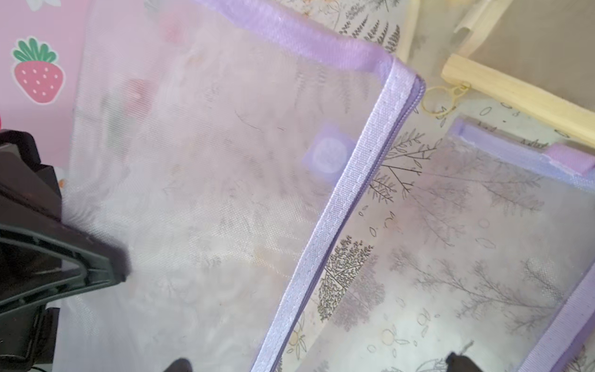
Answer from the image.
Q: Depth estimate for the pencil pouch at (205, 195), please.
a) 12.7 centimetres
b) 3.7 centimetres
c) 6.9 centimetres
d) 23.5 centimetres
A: a)
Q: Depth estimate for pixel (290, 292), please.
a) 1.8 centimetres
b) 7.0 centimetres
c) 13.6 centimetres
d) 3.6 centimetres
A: c)
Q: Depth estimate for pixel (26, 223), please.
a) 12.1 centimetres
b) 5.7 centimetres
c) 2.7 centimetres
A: a)
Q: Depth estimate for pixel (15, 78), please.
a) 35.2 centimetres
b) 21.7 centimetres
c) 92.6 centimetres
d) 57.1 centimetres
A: d)
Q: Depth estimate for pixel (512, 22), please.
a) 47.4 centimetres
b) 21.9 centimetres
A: b)
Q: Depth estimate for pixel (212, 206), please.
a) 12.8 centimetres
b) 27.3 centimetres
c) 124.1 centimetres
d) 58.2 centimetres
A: a)
